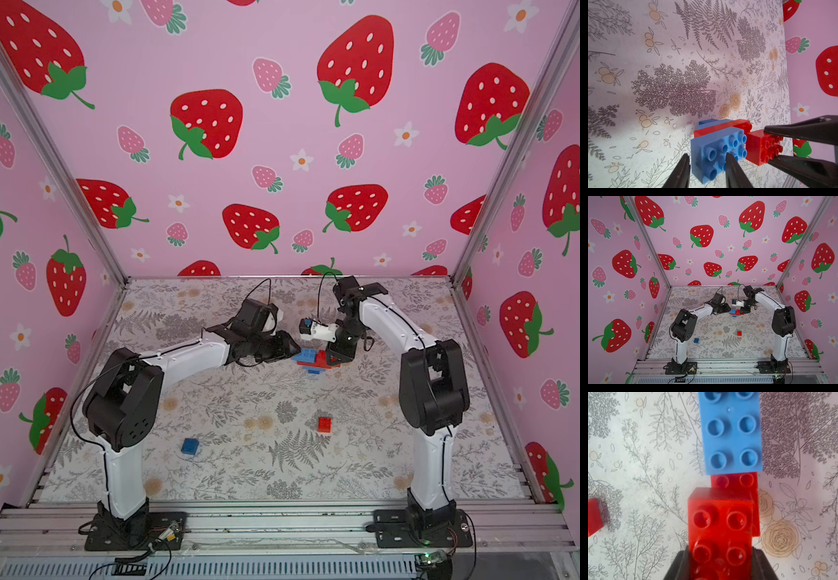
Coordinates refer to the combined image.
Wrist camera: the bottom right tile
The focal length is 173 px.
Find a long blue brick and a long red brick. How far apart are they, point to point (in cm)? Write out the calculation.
Long blue brick: pixel (733, 426), depth ≈ 8.3 cm
Long red brick: pixel (721, 520), depth ≈ 7.8 cm
Offset in the image plane ≈ 4.1 cm
Depth offset = 8.3 − 7.8 = 0.5 cm
Straight-line distance = √(offset in the image plane² + depth offset²) = √(4.1² + 0.5²) = 4.1 cm
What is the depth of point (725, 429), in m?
0.084
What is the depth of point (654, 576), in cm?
19.3
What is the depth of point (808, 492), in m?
0.170
